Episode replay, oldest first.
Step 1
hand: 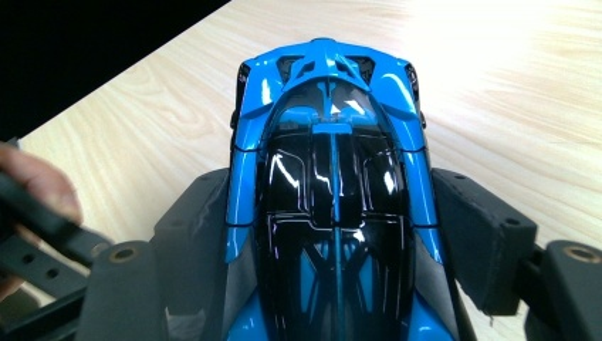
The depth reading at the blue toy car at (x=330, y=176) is 3 inches.
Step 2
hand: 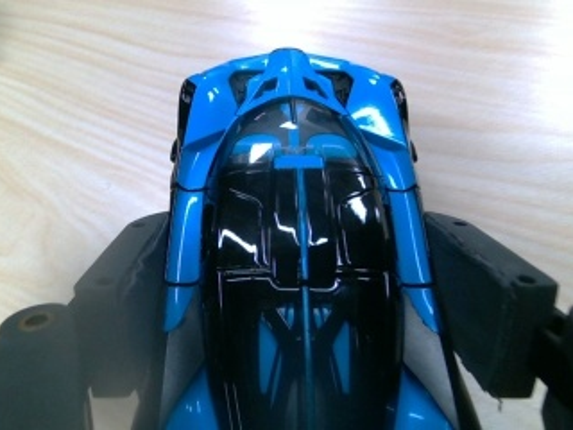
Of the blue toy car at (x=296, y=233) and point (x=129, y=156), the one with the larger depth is point (x=129, y=156).
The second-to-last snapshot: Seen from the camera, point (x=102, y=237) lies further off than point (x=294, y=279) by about 2 inches.
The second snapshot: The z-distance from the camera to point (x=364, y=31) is 8 inches.
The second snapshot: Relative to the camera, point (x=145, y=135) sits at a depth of 7 inches.
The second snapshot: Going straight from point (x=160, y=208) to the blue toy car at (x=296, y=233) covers 4 inches.
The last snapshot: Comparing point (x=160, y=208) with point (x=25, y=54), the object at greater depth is point (x=25, y=54).
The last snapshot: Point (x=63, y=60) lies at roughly 9 inches from the camera.
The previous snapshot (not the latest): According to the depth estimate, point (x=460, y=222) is 3 inches from the camera.
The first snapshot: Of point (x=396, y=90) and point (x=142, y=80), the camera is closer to point (x=396, y=90).
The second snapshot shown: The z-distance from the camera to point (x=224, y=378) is 3 inches.
